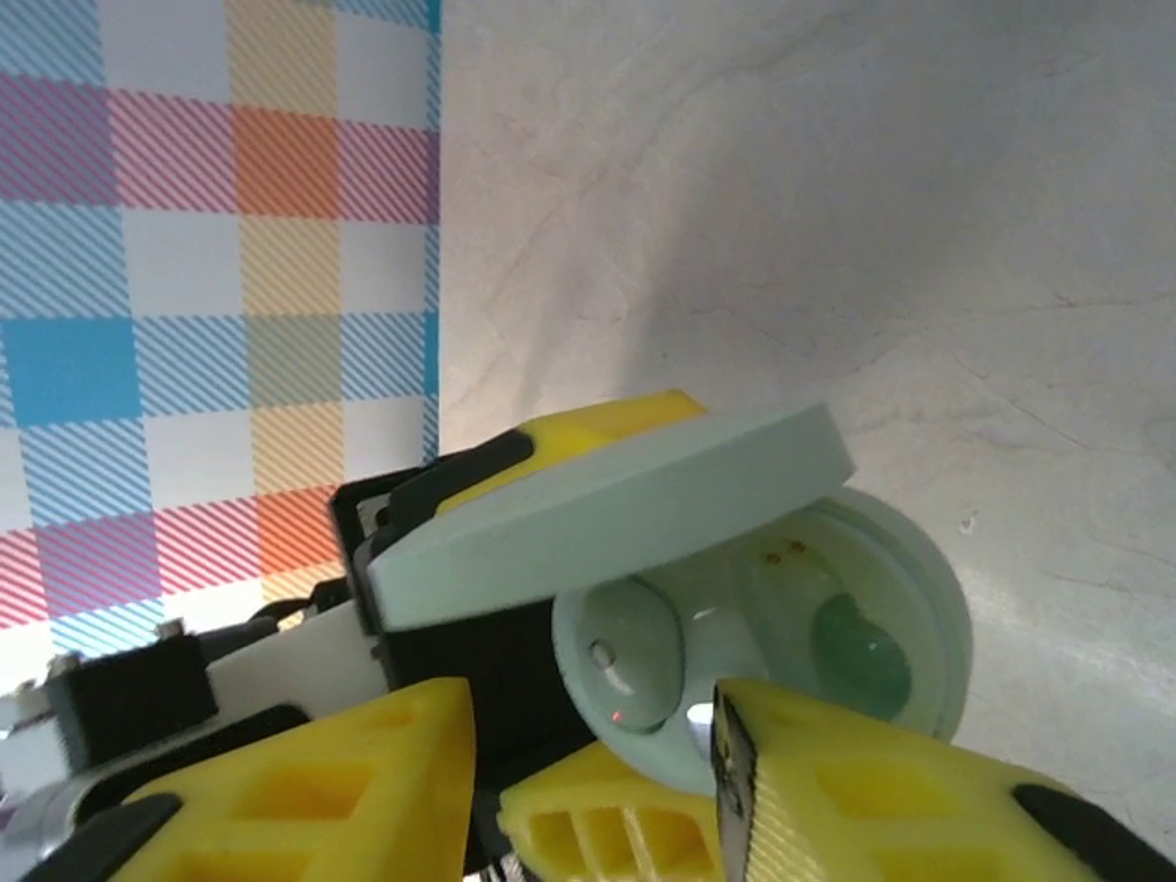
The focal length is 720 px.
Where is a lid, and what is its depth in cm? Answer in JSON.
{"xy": [664, 495], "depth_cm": 6.4}
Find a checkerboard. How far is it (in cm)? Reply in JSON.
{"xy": [223, 234], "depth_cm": 61.9}
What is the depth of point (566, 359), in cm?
51.6
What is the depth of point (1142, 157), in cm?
23.1
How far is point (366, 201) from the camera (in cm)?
67.9
